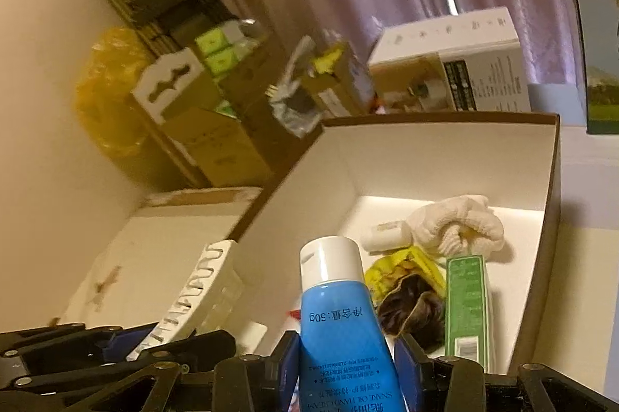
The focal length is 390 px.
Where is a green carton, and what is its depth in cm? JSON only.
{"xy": [468, 306], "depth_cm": 25.2}
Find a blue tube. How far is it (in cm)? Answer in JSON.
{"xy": [344, 347], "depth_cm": 12.7}
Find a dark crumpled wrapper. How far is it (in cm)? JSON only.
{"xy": [414, 311], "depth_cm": 27.0}
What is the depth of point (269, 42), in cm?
104.1
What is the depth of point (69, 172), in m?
1.093
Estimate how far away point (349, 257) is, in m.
0.156
